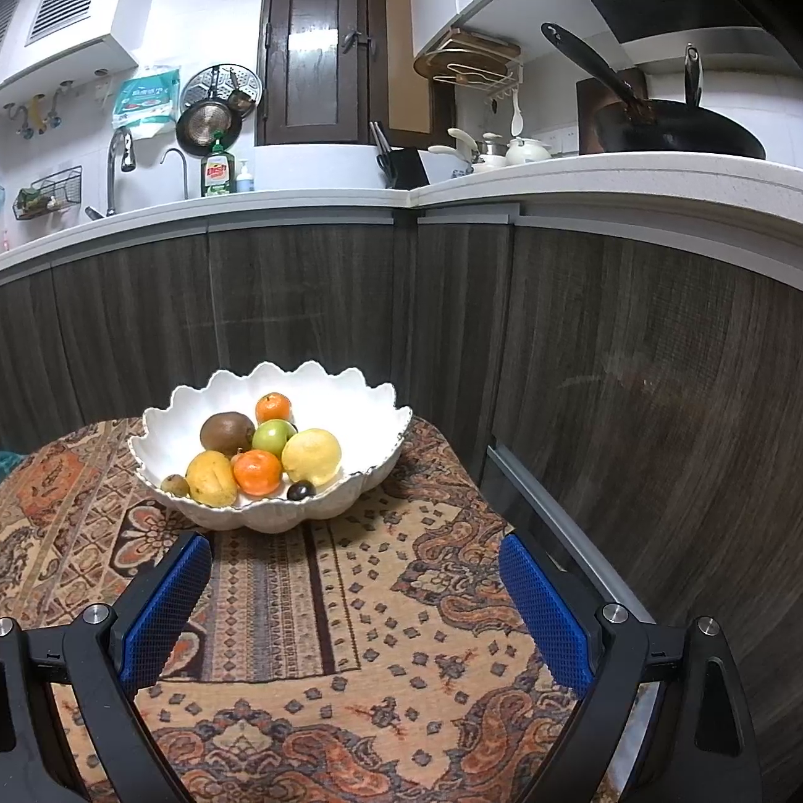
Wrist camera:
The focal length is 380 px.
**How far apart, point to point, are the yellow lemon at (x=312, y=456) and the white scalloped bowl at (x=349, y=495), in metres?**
Roughly 0.068 m.

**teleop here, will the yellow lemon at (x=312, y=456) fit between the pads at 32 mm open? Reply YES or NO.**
NO.

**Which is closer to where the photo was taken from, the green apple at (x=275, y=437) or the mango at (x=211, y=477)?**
the mango

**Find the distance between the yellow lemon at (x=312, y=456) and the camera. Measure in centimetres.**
About 34.1 cm.

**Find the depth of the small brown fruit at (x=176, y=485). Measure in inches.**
12.1 in from the camera.

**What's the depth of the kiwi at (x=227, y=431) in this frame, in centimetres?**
I'd say 38.1 cm.

